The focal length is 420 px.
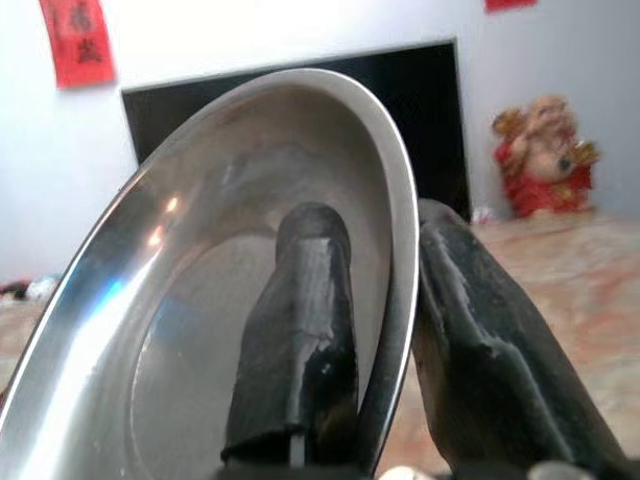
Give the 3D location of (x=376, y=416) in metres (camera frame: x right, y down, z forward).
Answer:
(0.009, 0.027, 0.065)

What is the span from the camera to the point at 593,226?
34.68 inches

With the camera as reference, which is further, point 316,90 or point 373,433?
point 316,90

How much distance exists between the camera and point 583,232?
86.6cm

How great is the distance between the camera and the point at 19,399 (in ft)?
0.58

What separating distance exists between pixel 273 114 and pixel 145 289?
0.11m

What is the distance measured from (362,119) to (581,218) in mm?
1008

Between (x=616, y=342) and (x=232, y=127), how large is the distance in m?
0.45

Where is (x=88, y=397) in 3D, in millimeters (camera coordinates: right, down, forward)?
(-102, 69, 184)

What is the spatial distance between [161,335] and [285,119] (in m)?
0.11

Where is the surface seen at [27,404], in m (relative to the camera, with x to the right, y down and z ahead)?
(-0.124, 0.070, 0.177)

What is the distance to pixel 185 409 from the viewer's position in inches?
5.93

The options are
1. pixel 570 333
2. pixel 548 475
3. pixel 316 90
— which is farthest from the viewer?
pixel 570 333

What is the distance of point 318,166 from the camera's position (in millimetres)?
146

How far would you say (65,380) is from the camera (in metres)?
0.19

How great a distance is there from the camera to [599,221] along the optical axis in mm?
900

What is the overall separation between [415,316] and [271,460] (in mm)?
31

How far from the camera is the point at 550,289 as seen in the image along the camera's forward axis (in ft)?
1.92

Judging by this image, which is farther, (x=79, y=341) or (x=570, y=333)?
(x=570, y=333)

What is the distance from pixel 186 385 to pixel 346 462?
111mm

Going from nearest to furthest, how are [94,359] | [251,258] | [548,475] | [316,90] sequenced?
[548,475], [316,90], [251,258], [94,359]

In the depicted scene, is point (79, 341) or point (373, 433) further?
point (79, 341)

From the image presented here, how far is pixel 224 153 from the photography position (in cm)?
18.9
